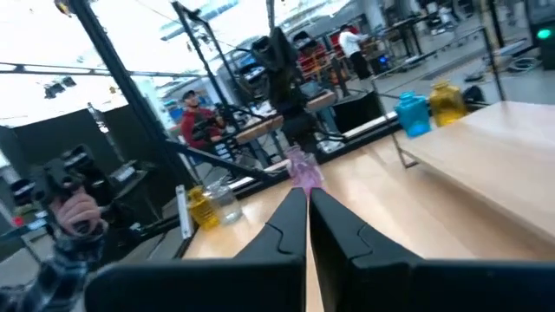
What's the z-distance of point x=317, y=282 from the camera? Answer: 36 cm
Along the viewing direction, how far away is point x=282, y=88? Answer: 64 cm
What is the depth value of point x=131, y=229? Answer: 86 cm
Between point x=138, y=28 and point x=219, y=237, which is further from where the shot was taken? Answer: point x=138, y=28
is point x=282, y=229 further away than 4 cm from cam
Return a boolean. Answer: true
